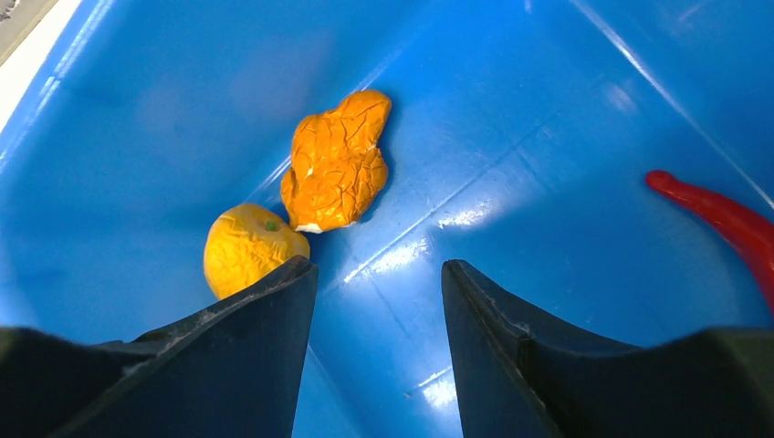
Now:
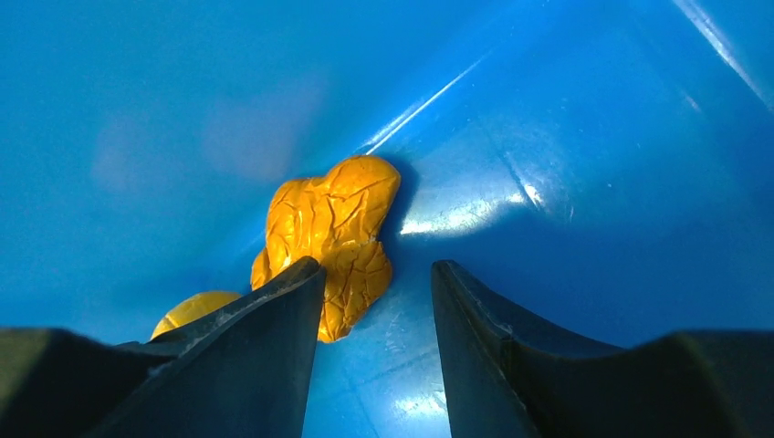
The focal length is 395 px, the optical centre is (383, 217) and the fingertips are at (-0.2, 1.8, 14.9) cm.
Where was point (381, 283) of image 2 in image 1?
[381, 177]
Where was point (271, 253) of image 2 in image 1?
[296, 168]
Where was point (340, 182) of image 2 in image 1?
[349, 108]
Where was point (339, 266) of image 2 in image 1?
[351, 166]
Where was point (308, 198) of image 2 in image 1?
[325, 123]
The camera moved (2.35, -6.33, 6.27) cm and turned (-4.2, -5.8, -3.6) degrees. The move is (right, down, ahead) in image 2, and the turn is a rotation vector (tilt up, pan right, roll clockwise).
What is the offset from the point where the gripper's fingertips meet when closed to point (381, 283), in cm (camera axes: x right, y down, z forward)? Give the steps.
Same point in image 1: (381, 177)
Lens distortion: small
Without the rotation = (381, 177) rotated by (4.2, 5.8, 3.6) degrees = (425, 148)
Shift in y = 148 - 283 = -135 px
Pixels from centre = 148 - 217 = -69 px
Depth = (focal length * move down - pixels from centre * move ahead) / shift = (395 * (-6.33) - (-69) * 6.27) / (-135) = (-2500.35 - (-432.63)) / (-135) = -2067.72 / (-135) = 15.3 cm
Right of the camera = (x - centre x) * depth / focal length = (381 - 383) * 15.3 / 395 = -0.1 cm
Down from the camera = (y - centre y) * depth / focal length = (283 - 217) * 15.3 / 395 = 2.6 cm
From the fingertips = (right, down, depth) - fingertips = (-0.1, 2.6, 15.3) - (-0.2, 1.8, 14.9) = (0.1, 0.8, 0.4) cm
Would closing now pinch that exact spot? yes
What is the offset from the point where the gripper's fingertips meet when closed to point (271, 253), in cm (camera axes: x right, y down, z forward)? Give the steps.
Same point in image 1: (296, 168)
Lens distortion: small
Without the rotation = (296, 168) rotated by (4.2, 5.8, 3.6) degrees = (340, 135)
Shift in y = 135 - 253 = -118 px
Pixels from centre = 135 - 217 = -82 px
Depth = (focal length * move down - pixels from centre * move ahead) / shift = (395 * (-6.33) - (-82) * 6.27) / (-118) = (-2500.35 - (-514.14)) / (-118) = -1986.21 / (-118) = 16.8 cm
Right of the camera = (x - centre x) * depth / focal length = (271 - 383) * 16.8 / 395 = -4.8 cm
Down from the camera = (y - centre y) * depth / focal length = (253 - 217) * 16.8 / 395 = 1.5 cm
From the fingertips = (right, down, depth) - fingertips = (-4.8, 1.5, 16.8) - (-0.2, 1.8, 14.9) = (-4.6, -0.3, 1.9) cm
Would closing now pinch that exact spot? maybe
